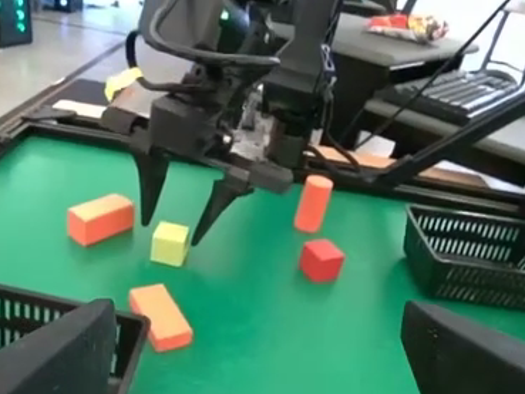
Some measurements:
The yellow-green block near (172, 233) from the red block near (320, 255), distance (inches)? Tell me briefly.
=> 5.6 inches
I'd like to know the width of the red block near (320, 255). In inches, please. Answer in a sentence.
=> That'd be about 1.6 inches.
